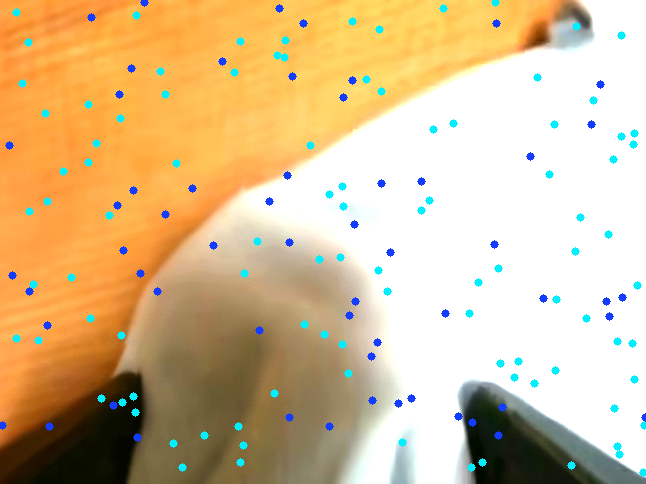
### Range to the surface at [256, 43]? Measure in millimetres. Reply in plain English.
The depth is 117 mm.

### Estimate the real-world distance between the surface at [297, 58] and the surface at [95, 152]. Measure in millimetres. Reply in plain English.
I'd say 59 mm.

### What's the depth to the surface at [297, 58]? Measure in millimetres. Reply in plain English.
It's about 117 mm away.

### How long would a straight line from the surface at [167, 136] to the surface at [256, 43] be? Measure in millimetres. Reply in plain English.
Around 35 mm.

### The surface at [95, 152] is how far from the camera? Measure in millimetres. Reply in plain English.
Maybe 112 mm.

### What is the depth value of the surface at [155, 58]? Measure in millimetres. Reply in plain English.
I'd say 116 mm.

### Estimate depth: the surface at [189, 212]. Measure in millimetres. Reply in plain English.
110 mm from the camera.

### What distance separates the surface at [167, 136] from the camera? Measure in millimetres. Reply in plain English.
Depth: 113 mm.

